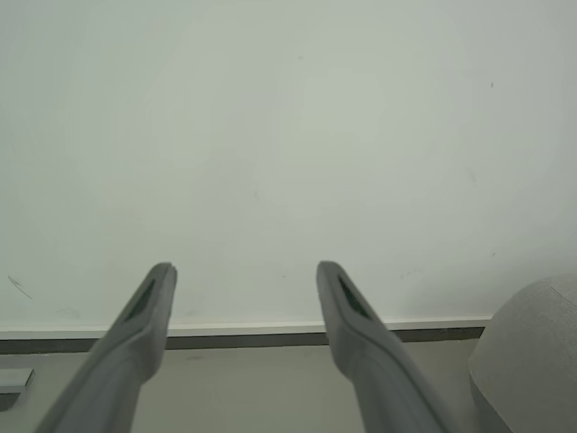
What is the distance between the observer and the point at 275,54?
57.9cm

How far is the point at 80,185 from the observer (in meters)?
0.58

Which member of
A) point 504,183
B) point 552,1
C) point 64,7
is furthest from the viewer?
point 504,183

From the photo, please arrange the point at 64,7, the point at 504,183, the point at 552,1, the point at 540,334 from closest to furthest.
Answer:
the point at 64,7 → the point at 540,334 → the point at 552,1 → the point at 504,183

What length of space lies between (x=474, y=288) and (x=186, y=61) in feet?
2.64

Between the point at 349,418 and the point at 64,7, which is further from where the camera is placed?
the point at 349,418

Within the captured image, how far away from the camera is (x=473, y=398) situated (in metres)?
0.68

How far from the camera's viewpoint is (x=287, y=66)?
590mm

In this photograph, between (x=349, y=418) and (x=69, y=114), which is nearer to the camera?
(x=69, y=114)

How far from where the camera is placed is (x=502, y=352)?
61.0 cm

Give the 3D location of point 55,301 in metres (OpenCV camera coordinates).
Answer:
(-0.477, 0.174, 0.646)

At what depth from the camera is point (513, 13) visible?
0.64 m

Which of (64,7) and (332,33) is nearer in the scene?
(64,7)

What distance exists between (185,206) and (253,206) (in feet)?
0.42

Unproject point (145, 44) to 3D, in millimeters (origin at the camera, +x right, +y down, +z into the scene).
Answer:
(-218, -264, 526)

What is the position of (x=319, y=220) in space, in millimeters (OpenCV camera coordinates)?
(61, 9, 714)

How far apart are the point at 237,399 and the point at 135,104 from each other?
1.906 feet

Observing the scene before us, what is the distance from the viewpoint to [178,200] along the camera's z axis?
0.63 metres

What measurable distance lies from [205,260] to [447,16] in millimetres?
594

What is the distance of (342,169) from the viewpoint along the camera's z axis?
68.2cm

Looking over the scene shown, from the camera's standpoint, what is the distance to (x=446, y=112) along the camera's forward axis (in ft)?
2.25

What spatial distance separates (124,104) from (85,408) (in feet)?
1.92

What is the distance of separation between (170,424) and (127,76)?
0.61 meters
